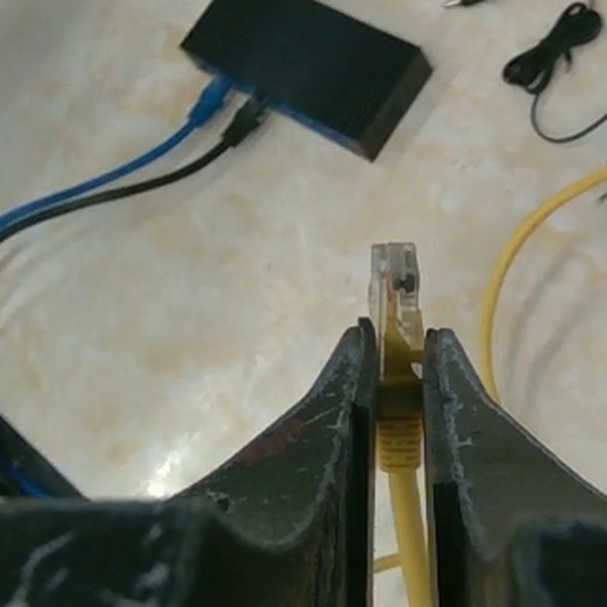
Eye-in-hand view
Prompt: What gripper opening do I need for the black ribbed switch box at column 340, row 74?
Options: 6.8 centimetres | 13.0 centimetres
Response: 6.8 centimetres

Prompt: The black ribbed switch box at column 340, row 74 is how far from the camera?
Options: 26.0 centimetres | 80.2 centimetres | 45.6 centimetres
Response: 45.6 centimetres

